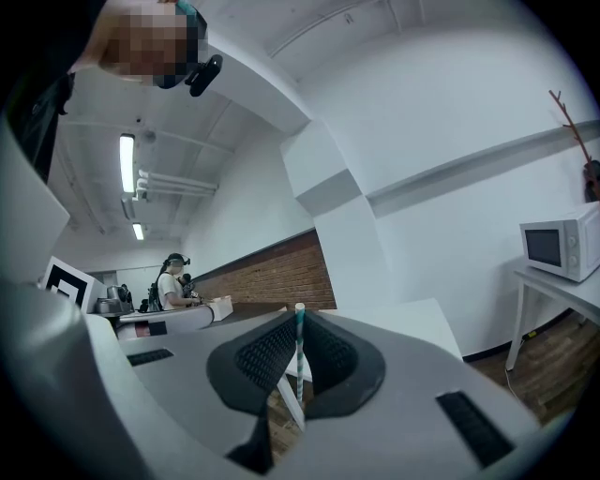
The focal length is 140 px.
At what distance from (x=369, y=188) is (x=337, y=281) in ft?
2.17

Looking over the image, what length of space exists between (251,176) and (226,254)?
121.9cm

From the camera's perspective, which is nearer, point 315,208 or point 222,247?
point 315,208

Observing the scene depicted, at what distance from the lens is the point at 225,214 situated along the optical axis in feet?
6.62

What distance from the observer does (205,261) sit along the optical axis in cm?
263.5

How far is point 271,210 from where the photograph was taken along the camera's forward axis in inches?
55.10

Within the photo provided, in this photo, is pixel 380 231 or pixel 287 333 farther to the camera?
pixel 380 231

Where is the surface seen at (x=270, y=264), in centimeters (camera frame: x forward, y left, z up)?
(162.7, 36.9, -29.9)

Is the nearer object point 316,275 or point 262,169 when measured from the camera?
point 316,275

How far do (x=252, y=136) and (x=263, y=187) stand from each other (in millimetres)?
907

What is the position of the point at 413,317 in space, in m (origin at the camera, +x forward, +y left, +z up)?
(0.533, -0.548, -0.381)

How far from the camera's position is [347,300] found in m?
0.91

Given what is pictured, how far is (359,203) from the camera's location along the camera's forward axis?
2.793 feet

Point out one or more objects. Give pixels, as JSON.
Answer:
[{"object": "teal-and-white striped straw", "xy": [298, 349]}]

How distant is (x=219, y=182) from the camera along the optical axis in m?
2.18

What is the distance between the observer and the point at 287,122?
2.799ft

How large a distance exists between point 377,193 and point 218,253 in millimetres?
2395

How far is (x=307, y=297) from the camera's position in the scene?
1331mm
